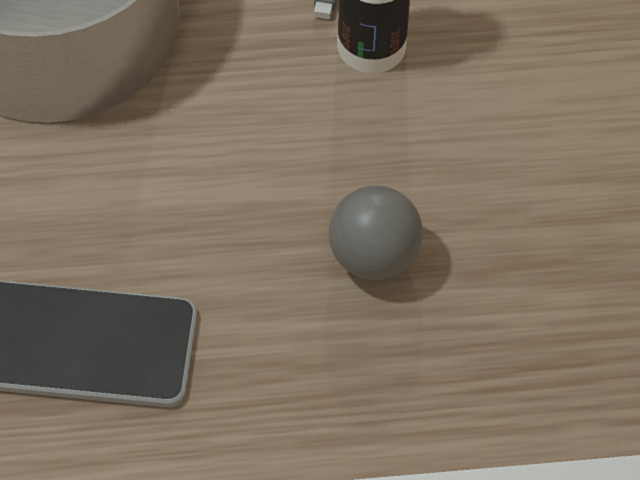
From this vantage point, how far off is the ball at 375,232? Estimated at 4.2 ft.
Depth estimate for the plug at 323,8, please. The plug at 323,8 sits about 4.7 ft away.
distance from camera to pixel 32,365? About 4.2 ft from the camera.
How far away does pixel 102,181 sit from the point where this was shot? About 4.5 ft from the camera.
